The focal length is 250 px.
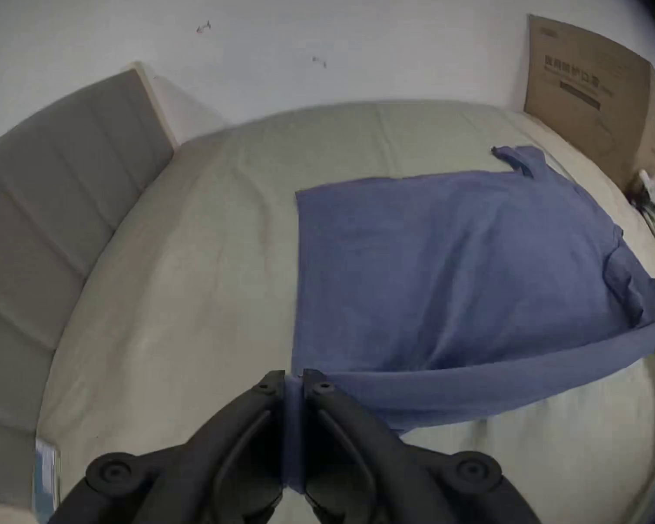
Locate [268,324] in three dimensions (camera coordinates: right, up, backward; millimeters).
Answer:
(-60, -64, -244)

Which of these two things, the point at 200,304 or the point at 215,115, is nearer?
the point at 200,304

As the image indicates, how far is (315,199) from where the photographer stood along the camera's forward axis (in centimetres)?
36.9

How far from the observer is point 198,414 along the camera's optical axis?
0.181m

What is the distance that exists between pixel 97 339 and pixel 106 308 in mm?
57

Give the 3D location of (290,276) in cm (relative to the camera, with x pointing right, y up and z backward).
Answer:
(-4.2, -1.7, -28.3)

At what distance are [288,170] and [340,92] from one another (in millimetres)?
537

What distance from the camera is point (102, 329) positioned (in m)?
0.249

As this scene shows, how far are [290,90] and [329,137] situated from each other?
0.378m

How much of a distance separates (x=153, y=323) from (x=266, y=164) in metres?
0.382

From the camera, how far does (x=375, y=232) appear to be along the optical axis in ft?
0.981

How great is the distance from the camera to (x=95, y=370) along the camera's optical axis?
0.671 ft

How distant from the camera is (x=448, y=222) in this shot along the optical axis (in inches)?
11.49

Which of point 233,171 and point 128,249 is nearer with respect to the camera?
point 128,249

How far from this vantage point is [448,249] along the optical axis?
0.265 metres

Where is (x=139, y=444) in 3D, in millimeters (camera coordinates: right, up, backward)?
(-183, -187, -152)

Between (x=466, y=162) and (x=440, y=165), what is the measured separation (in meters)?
0.069

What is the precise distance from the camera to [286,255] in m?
0.305

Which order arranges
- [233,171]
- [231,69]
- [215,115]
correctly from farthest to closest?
[215,115]
[231,69]
[233,171]

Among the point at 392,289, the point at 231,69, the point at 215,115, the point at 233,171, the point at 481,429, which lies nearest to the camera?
the point at 481,429

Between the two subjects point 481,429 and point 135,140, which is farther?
point 135,140

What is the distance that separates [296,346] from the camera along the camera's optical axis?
0.221 m

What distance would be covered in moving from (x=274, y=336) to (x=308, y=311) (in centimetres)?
4.3
